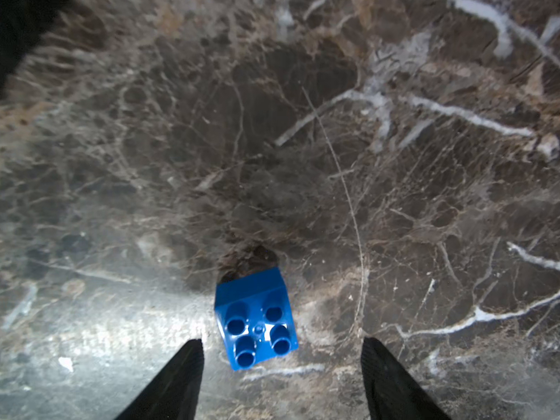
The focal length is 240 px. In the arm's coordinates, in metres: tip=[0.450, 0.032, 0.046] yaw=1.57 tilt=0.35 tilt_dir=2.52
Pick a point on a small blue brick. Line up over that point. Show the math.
Small blue brick: pixel (252, 307)
Spot straight below the gripper: (275, 335)
Error right in the picture ≈ -0.010 m
Error up in the picture ≈ 0.013 m
Picture right, in the arm's axes = (cos(yaw), sin(yaw)) = (cos(1.57), sin(1.57)) = (0.001, 1.000)
Picture up, in the arm's axes = (-sin(yaw), cos(yaw)) = (-1.000, 0.001)
Move = error right · picture right + error up · picture up = -0.010 · (0.001, 1.000) + 0.013 · (-1.000, 0.001) = (-0.013, -0.010) m
New position = tip + move = (0.450, 0.032) + (-0.013, -0.010) = (0.437, 0.022) m
Distance to move = √((-0.013)² + (-0.010)²) = 0.016 m
Lined up before the move (within 0.02 m)? 0.016 < 0.02, so yes
